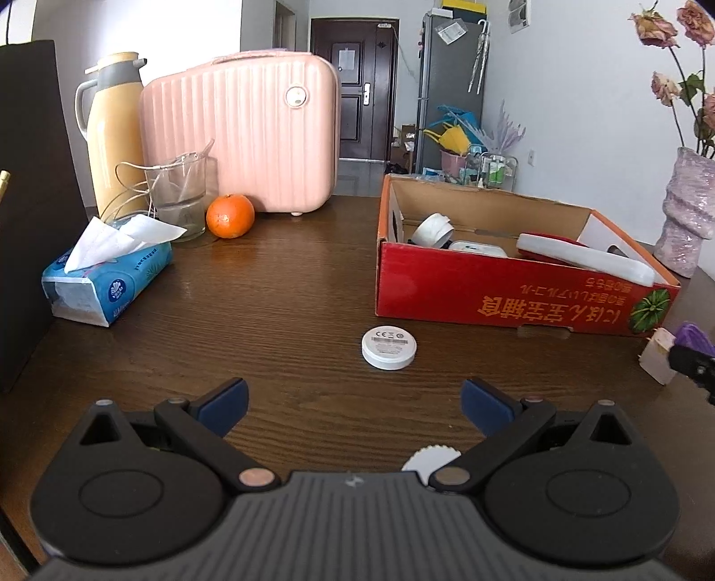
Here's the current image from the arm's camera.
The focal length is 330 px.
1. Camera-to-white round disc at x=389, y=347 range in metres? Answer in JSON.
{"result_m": 0.241}
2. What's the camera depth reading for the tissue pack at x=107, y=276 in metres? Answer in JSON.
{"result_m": 0.242}
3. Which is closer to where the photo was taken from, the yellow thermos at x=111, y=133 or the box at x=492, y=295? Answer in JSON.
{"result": "box"}
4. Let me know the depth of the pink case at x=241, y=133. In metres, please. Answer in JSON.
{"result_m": 0.394}
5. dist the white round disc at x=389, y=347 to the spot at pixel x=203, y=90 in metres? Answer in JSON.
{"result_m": 0.408}
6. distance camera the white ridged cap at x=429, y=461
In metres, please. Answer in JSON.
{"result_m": 0.157}
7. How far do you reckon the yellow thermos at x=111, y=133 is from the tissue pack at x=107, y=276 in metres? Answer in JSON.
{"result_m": 0.340}
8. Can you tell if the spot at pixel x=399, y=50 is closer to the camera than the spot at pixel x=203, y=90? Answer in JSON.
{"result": false}
